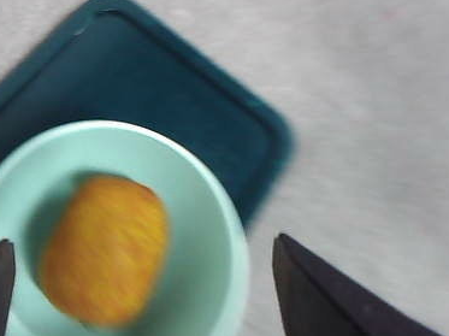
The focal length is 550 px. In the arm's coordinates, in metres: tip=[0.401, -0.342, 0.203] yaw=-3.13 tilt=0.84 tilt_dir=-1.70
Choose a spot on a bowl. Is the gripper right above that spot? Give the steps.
Bowl: at (202, 294)
Spot straight below the gripper: (100, 330)
Gap right in the picture: about 0.049 m
Gap up in the picture: about 0.016 m
Picture right, in the arm's axes = (cos(yaw), sin(yaw)) = (cos(-3.13), sin(-3.13)) = (-1.000, -0.012)
Picture up, in the arm's axes = (-sin(yaw), cos(yaw)) = (0.012, -1.000)
Move = gap right * picture right + gap up * picture up = 0.049 * (-1.000, -0.012) + 0.016 * (0.012, -1.000) = (-0.049, -0.017) m
Target = tip + move = (0.401, -0.342) + (-0.049, -0.017) = (0.352, -0.359) m
Distance to move = sqrt((-0.049)^2 + (-0.017)^2) = 0.052 m
Lined up (within 0.02 m)? 0.052 >= 0.02, so no
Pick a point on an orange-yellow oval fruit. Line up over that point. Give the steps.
Orange-yellow oval fruit: at (104, 253)
Spot straight below the gripper: (100, 330)
Gap right in the picture: about 0.000 m
Gap up in the picture: about 0.031 m
Picture right, in the arm's axes = (cos(yaw), sin(yaw)) = (cos(-3.13), sin(-3.13)) = (-1.000, -0.012)
Picture up, in the arm's axes = (-sin(yaw), cos(yaw)) = (0.012, -1.000)
Move = gap right * picture right + gap up * picture up = 0.000 * (-1.000, -0.012) + 0.031 * (0.012, -1.000) = (0.000, -0.031) m
Target = tip + move = (0.401, -0.342) + (0.000, -0.031) = (0.401, -0.373) m
Distance to move = sqrt(0.000^2 + (-0.031)^2) = 0.031 m
Already lined up (within 0.02 m)? 0.031 >= 0.02, so no
